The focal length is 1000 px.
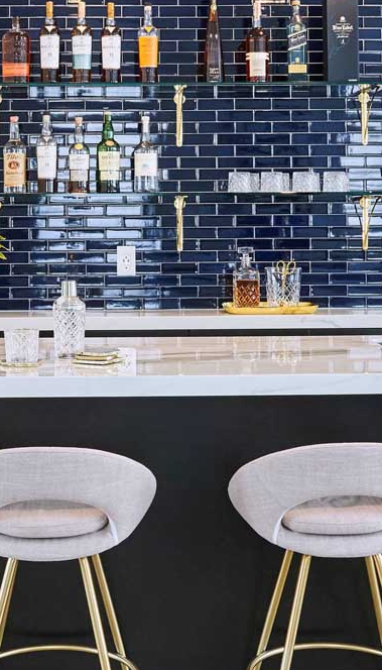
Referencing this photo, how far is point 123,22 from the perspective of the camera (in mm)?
4724

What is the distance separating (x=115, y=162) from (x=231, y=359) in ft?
7.20

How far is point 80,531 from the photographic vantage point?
2.13 m

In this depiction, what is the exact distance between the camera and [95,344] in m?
3.25

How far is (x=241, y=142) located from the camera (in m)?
4.77

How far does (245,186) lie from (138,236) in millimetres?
574

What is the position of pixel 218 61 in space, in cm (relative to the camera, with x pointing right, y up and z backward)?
(13, 128, -465)

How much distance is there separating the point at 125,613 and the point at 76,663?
0.18 m

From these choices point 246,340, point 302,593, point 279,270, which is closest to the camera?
point 302,593

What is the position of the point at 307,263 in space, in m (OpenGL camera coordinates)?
(0.57, 0.35, -4.84)

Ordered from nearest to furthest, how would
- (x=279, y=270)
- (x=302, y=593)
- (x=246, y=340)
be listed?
(x=302, y=593) < (x=246, y=340) < (x=279, y=270)

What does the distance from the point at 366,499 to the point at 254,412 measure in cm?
36

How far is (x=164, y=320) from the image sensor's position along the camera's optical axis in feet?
14.0

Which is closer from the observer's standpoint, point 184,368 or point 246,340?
point 184,368

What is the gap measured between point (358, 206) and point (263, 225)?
0.47m

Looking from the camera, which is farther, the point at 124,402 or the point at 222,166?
the point at 222,166

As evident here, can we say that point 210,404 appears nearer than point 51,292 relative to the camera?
Yes

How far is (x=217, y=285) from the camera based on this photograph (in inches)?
190

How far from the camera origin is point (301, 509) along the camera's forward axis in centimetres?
225

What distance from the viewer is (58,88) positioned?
185 inches

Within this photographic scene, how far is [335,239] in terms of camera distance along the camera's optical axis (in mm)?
4839

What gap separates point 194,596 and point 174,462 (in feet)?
1.17

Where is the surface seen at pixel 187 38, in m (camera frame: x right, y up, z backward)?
(-0.01, 1.41, -4.73)
